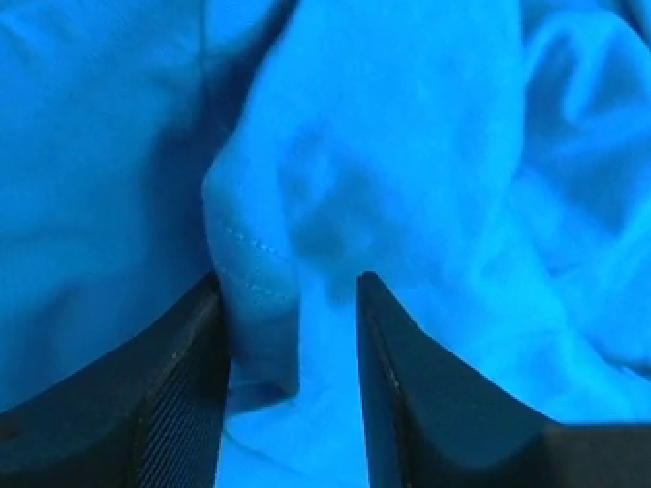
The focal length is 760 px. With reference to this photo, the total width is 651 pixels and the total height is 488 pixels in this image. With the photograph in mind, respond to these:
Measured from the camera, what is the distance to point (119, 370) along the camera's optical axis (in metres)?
0.094

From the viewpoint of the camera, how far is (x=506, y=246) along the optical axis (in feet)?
0.557

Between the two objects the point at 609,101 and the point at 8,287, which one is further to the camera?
the point at 609,101

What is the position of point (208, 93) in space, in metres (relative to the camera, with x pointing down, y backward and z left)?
(-0.028, -0.139, 0.022)

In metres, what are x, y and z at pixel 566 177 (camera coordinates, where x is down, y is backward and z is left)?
(-0.017, -0.192, -0.061)

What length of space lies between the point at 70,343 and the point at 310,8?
79 mm

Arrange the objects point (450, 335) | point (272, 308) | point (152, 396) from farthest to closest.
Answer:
1. point (450, 335)
2. point (272, 308)
3. point (152, 396)

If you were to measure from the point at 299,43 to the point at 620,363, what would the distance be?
0.171m

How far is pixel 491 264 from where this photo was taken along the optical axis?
16.7cm

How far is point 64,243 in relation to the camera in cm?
14.2

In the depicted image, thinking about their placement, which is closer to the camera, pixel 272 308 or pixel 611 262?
pixel 272 308

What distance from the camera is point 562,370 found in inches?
7.92

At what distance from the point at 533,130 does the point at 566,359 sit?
60 mm

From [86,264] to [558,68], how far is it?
118mm

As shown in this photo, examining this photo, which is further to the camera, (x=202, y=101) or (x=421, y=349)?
(x=202, y=101)

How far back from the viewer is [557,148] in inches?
7.39

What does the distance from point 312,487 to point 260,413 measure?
38 millimetres

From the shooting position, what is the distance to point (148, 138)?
13.8 cm

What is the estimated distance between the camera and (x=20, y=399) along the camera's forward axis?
14.9cm

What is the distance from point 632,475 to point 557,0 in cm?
17.8

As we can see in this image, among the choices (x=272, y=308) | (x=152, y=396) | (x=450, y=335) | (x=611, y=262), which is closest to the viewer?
(x=152, y=396)

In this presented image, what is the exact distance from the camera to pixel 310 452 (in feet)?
0.637

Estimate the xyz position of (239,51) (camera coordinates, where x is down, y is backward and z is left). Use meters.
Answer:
(-0.035, -0.136, 0.016)
